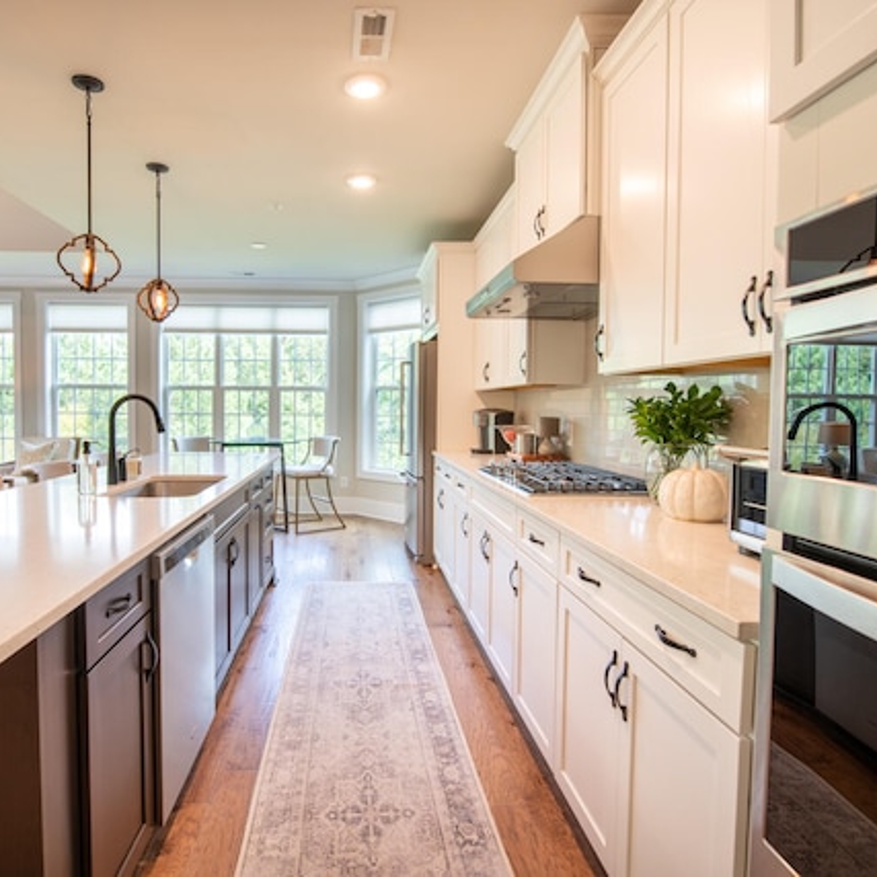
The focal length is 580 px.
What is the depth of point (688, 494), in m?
1.72
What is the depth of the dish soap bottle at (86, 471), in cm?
226.8
